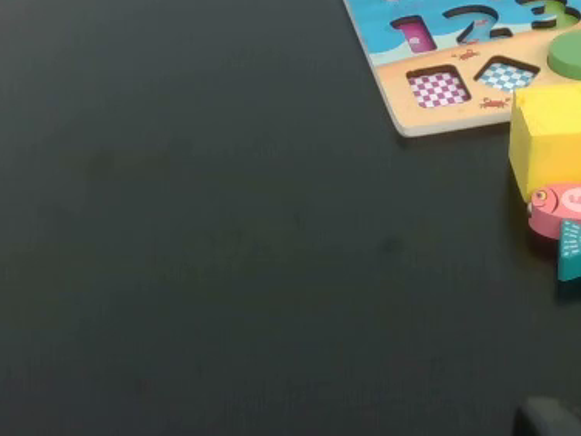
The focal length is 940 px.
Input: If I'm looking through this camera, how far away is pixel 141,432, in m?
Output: about 0.335 meters
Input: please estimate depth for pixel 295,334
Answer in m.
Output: about 0.367 meters
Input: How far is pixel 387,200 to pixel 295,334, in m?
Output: about 0.091 meters
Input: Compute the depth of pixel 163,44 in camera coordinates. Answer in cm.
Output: about 56.5 centimeters
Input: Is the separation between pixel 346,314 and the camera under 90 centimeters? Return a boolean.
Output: true
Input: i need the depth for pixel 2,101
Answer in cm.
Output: about 52.9 centimeters
